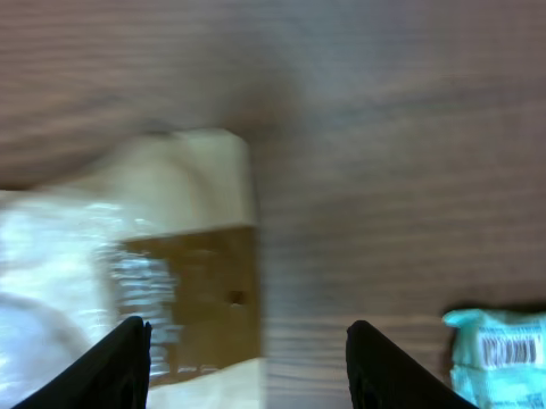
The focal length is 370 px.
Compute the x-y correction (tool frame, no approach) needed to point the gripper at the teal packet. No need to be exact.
Right: 133 millimeters, then down: 70 millimeters

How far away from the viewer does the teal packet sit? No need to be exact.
~174 millimeters

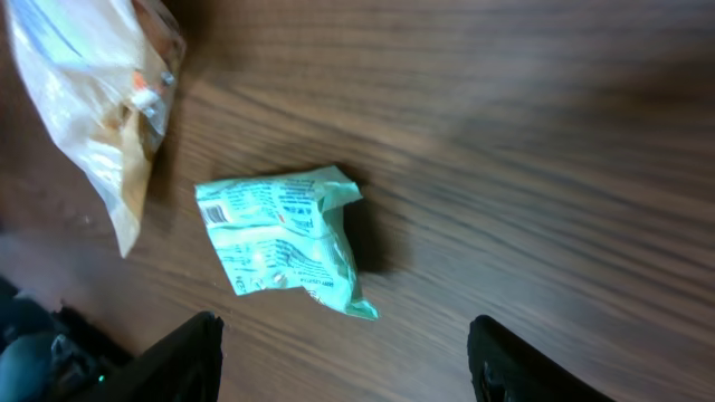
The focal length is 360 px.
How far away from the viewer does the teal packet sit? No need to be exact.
~190 millimeters

